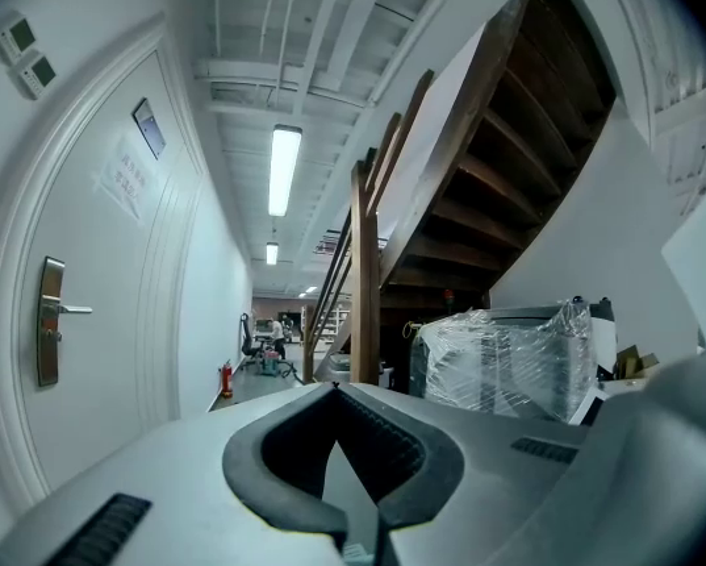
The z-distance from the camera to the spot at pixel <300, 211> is 3.17 m.
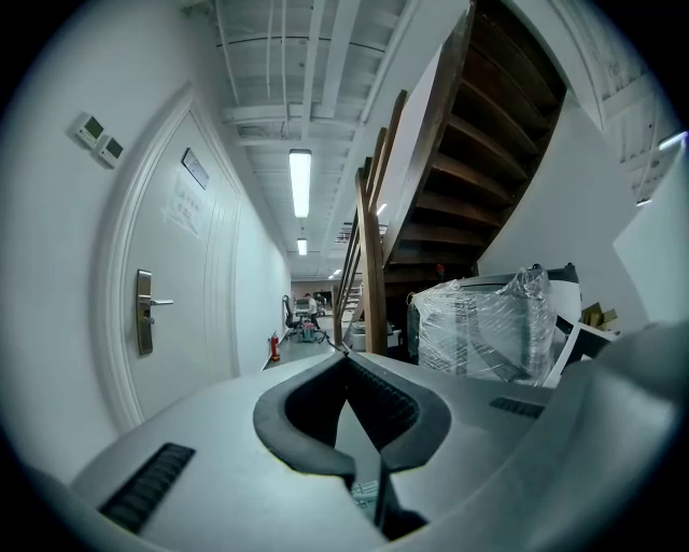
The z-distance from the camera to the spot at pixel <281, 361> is 2.93 m.
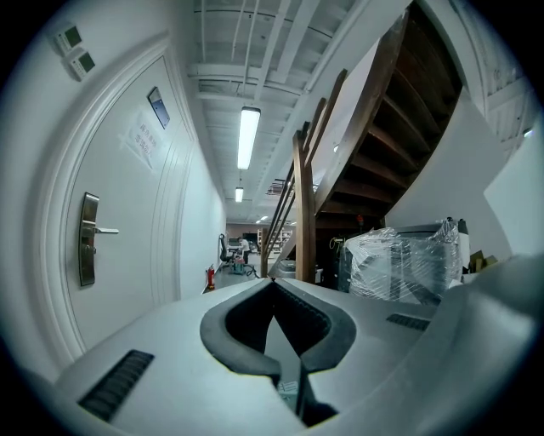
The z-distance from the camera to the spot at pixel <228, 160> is 2.88 m.
